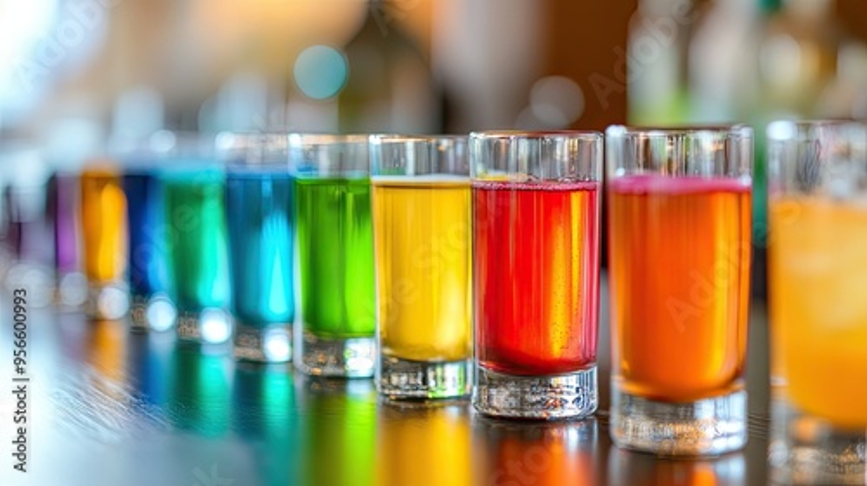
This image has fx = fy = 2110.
Along the viewing direction, how far away is the red liquid in glass at column 536, row 276?
Options: 15.7 inches | 27.1 inches
Answer:
27.1 inches
How far away does the clear glass tumbler at column 678, row 285 sit from the point where this was shot?
Options: 11.5 inches | 25.6 inches | 7.8 inches | 17.2 inches
Answer:
25.6 inches
the glass rim at column 680, row 131 further than 10 inches from cam
Options: No | Yes
Answer:
Yes
The blue liquid in glass at column 260, row 247 — depth?
Options: 74.7 inches | 32.4 inches | 49.2 inches | 113.4 inches
Answer:
32.4 inches
Would the yellow liquid in glass at column 423, row 269 be farther from the viewpoint than point column 186, row 174?
Options: Yes | No
Answer:
No
Please report the distance between the lens and point column 392, row 212.
Options: 17.2 inches | 28.9 inches
Answer:
28.9 inches
How far into the scene is point column 671, row 256, counting from the camera?
Options: 13.7 inches | 25.6 inches
Answer:
25.6 inches
Less than 50 inches between the lens and point column 628, row 394?
Options: No | Yes
Answer:
Yes
